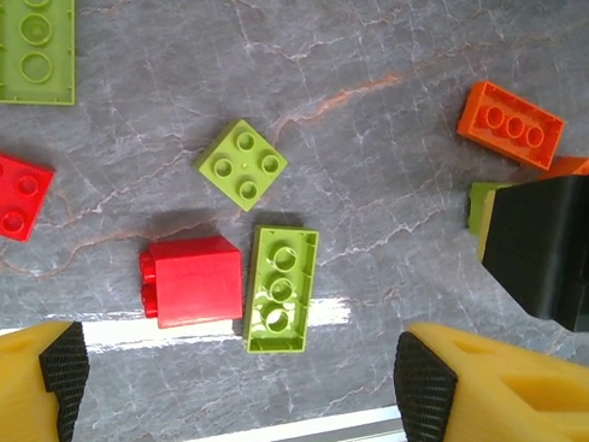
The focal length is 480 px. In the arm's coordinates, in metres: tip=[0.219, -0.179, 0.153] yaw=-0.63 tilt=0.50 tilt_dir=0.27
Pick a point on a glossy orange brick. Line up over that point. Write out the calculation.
Glossy orange brick: pixel (499, 119)
Going straight down, the gripper lands at: (148, 223)
Error right in the image ≈ 0.198 m
Error up in the image ≈ 0.049 m
Image right, in the arm's axes = (cos(yaw), sin(yaw)) = (cos(-0.63), sin(-0.63)) = (0.808, -0.589)
Image up, in the arm's axes = (-sin(yaw), cos(yaw)) = (0.589, 0.808)
Move = error right × image right + error up × image up = 0.198 × (0.808, -0.589) + 0.049 × (0.589, 0.808) = (0.189, -0.077) m
Goal = tip + move = (0.219, -0.179) + (0.189, -0.077) = (0.408, -0.256) m
Length of the move = √(0.189² + (-0.077)²) = 0.204 m
Already lined up (within 0.02 m)? 0.204 ≥ 0.02, so no
